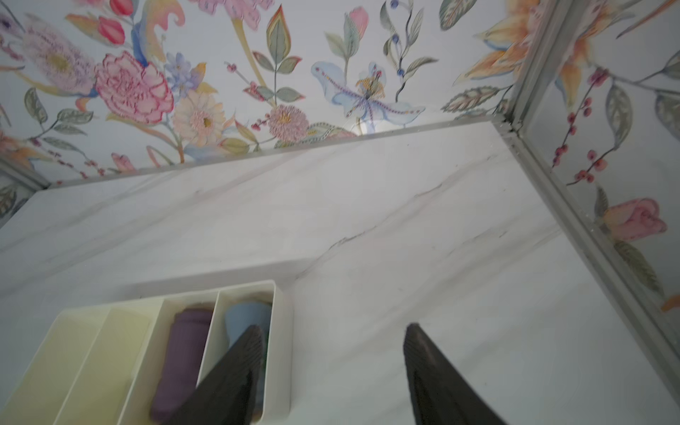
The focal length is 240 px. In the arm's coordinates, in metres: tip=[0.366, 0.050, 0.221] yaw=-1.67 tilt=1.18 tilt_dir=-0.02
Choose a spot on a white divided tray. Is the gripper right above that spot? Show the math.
White divided tray: at (93, 374)
Where the gripper would land: (367, 386)
Error right in the image ≈ -0.302 m
Error up in the image ≈ 0.012 m
Image right, in the arm's axes = (cos(yaw), sin(yaw)) = (cos(-1.67), sin(-1.67)) = (-0.099, -0.995)
Image up, in the arm's axes = (-sin(yaw), cos(yaw)) = (0.995, -0.099)
Move = error right × image right + error up × image up = -0.302 × (-0.099, -0.995) + 0.012 × (0.995, -0.099) = (0.042, 0.299) m
Goal = tip + move = (0.366, 0.050) + (0.042, 0.299) = (0.408, 0.349) m
Length of the move = √(0.042² + 0.299²) = 0.302 m
Lined up (within 0.02 m)? 0.302 ≥ 0.02, so no
